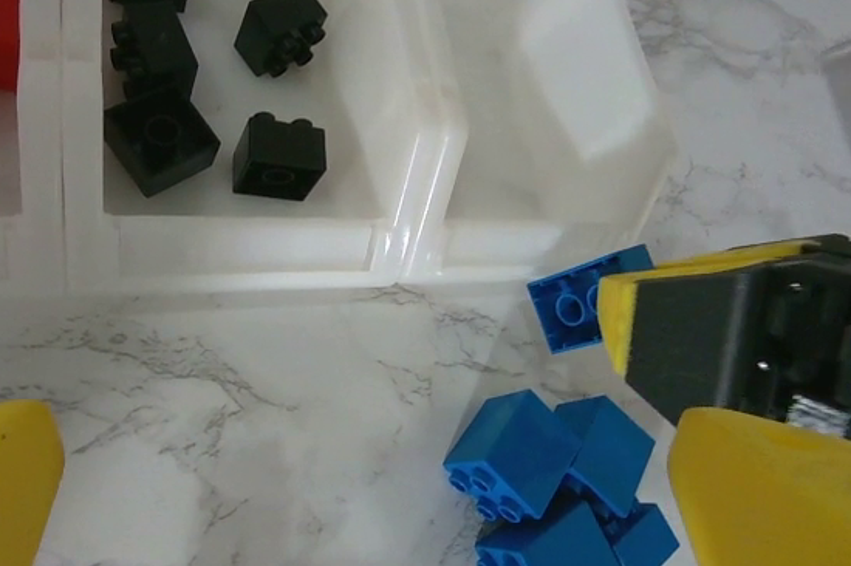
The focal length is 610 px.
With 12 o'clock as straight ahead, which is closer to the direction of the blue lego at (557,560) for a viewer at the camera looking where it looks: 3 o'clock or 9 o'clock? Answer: 3 o'clock
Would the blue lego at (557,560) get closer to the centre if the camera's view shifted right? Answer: yes
